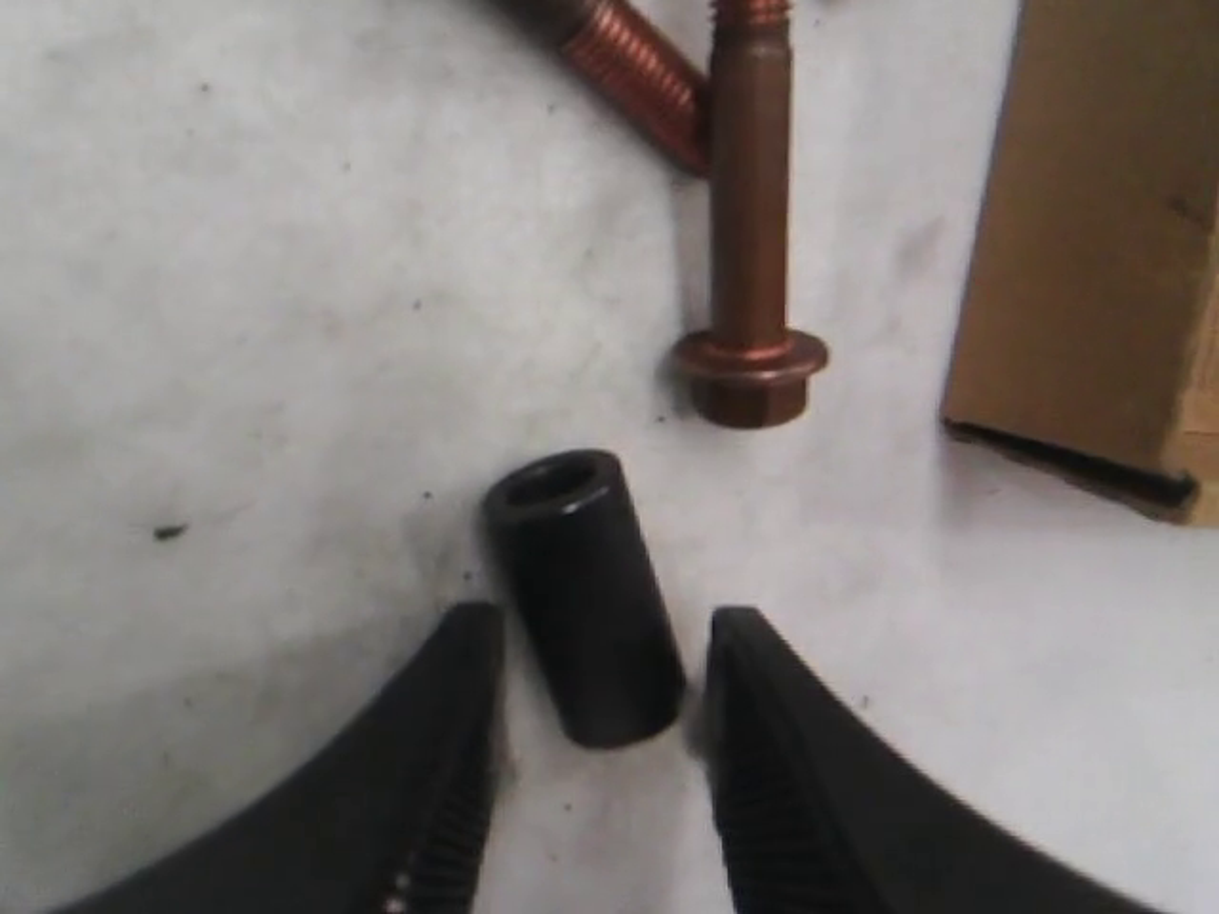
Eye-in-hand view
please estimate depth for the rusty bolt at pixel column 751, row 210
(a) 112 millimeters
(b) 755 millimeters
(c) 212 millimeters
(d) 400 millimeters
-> a
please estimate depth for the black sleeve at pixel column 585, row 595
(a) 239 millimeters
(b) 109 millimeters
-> b
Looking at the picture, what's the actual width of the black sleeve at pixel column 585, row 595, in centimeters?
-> 1.7 centimeters.
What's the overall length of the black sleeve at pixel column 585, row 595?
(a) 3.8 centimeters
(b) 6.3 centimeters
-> a
